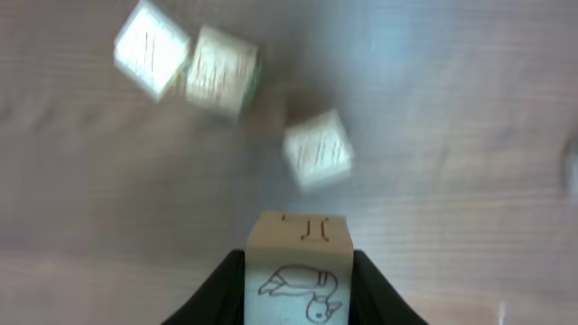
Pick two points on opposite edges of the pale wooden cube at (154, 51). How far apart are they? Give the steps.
Physical size ≈ 3.3 cm
Edge pixels: (124, 25), (178, 72)
Apparent size = √((178 - 124)² + (72 - 25)²) = 72 px
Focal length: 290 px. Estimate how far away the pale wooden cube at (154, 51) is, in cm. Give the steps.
Depth = focal length × physical size / apparent size = 290 × 3.3 / 72 = 13.3 cm
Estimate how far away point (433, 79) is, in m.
0.170
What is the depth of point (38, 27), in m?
0.176
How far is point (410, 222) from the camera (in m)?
0.198
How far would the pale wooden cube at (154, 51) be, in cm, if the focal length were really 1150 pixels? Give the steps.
Depth = focal length × physical size / apparent size = 1150 × 3.3 / 72 = 52.7 cm
